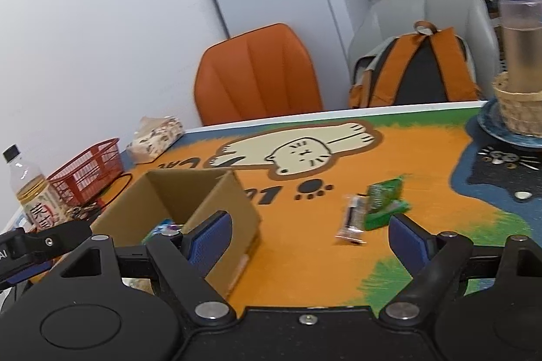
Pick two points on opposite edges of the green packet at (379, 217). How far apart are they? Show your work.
Real size ~ 5.3 cm
Endpoints: (364, 226), (408, 203)
Apparent size = sqrt((408 - 364)**2 + (226 - 203)**2) = 50 px
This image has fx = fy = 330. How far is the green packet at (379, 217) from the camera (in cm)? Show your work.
Depth = focal length * real size / apparent size = 330 * 5.3 / 50 = 35.0 cm
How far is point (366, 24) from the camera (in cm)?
96.6
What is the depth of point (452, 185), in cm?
35.4
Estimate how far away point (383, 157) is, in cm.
45.5
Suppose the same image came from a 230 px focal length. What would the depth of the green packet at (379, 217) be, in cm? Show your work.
Depth = focal length * real size / apparent size = 230 * 5.3 / 50 = 24.4 cm
